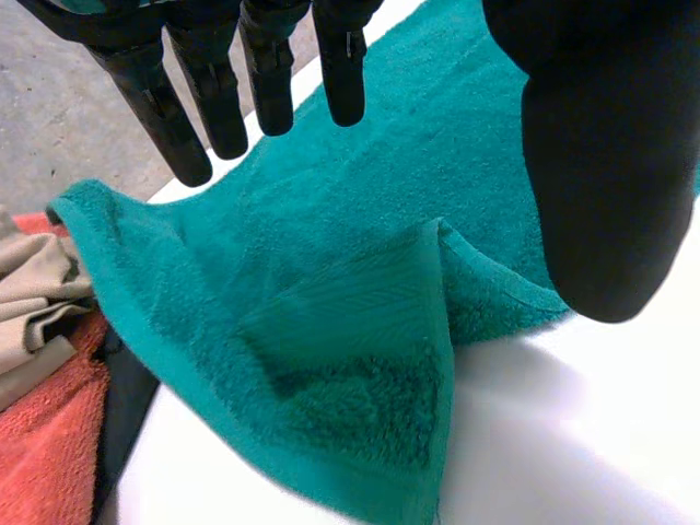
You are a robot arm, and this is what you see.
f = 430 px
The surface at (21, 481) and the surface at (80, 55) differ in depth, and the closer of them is the surface at (21, 481).
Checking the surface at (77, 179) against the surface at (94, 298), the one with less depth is the surface at (94, 298).
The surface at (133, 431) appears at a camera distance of 9 inches.
